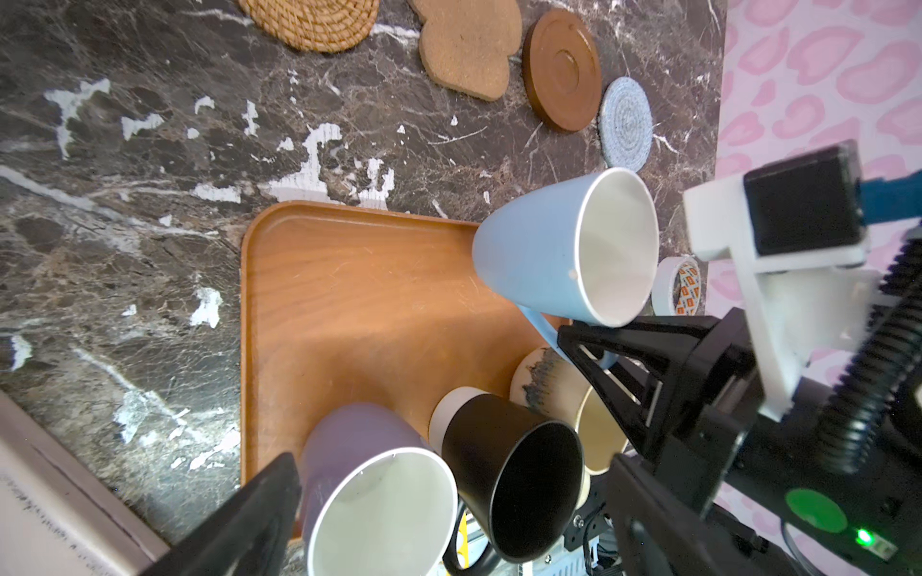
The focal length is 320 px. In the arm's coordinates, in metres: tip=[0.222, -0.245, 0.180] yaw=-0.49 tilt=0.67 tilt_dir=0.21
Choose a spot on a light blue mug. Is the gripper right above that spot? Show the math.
Light blue mug: pixel (534, 260)
Where the gripper would land: (326, 351)
Error right in the picture ≈ 0.091 m
Error up in the picture ≈ 0.060 m
Picture right, in the arm's axes = (cos(yaw), sin(yaw)) = (cos(-0.49), sin(-0.49)) = (0.882, -0.471)
Picture up, in the arm's axes = (-sin(yaw), cos(yaw)) = (0.471, 0.882)
Move = error right × picture right + error up × picture up = 0.091 × (0.882, -0.471) + 0.060 × (0.471, 0.882) = (0.109, 0.010) m
Target = tip + move = (0.222, -0.245) + (0.109, 0.010) = (0.331, -0.235) m
Length of the move = √(0.109² + 0.010²) = 0.109 m
Lined up (within 0.02 m)? 0.109 ≥ 0.02, so no
